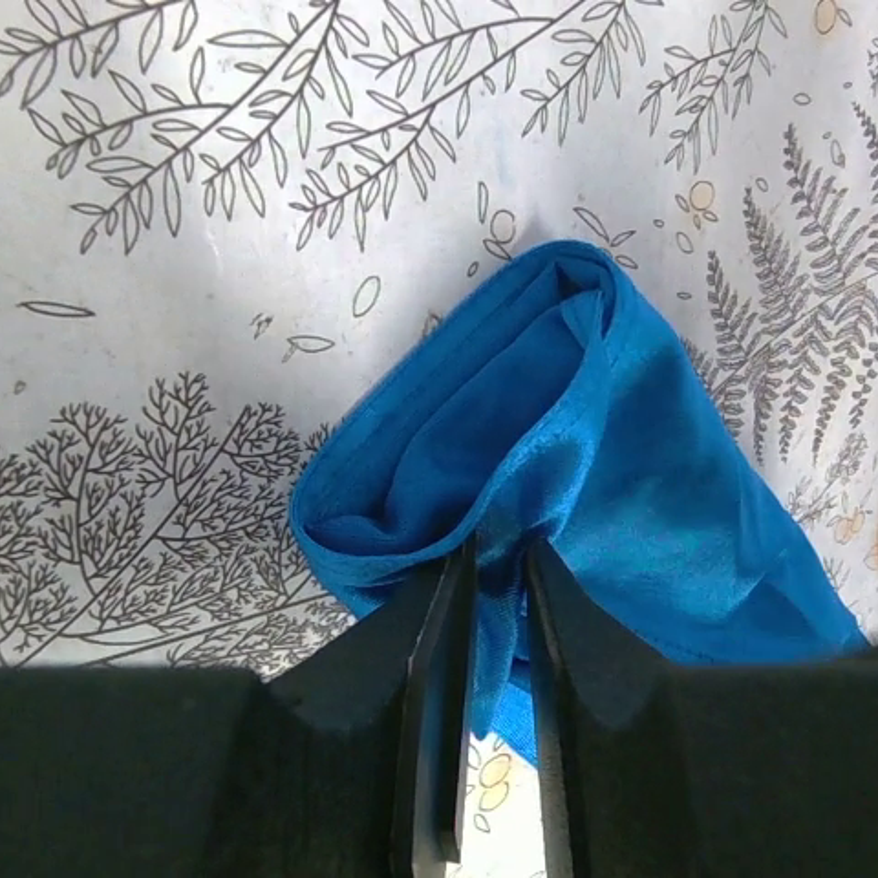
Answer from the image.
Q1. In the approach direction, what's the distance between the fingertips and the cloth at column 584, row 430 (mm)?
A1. 11 mm

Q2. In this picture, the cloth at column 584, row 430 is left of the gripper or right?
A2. right

